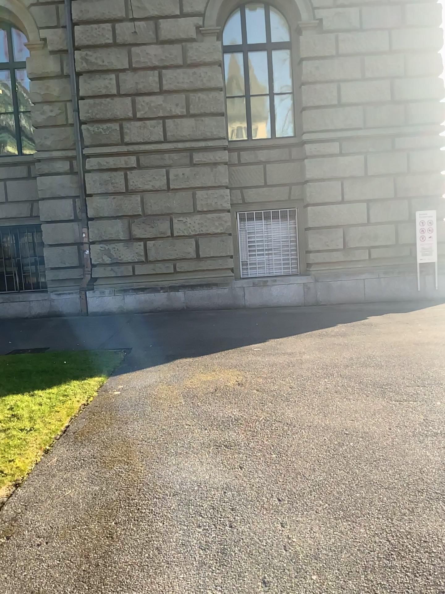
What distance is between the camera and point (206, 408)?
4320mm

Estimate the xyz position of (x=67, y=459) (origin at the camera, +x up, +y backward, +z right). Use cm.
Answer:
(-115, -336, -106)

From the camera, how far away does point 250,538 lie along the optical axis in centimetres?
240

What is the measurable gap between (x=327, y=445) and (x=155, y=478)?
1191 millimetres

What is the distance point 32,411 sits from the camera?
14.3ft

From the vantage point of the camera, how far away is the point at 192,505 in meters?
2.70

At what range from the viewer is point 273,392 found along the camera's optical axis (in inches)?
184

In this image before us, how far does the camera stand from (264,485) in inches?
114

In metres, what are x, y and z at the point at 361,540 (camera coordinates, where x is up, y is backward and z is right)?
(-1.19, -2.34, 0.67)

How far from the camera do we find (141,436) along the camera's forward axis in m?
3.73

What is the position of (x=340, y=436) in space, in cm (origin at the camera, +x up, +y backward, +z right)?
(-105, -353, 86)

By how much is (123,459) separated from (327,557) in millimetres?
1584

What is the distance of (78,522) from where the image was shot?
2605 mm

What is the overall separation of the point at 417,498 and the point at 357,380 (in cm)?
220

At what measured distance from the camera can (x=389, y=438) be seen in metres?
3.45
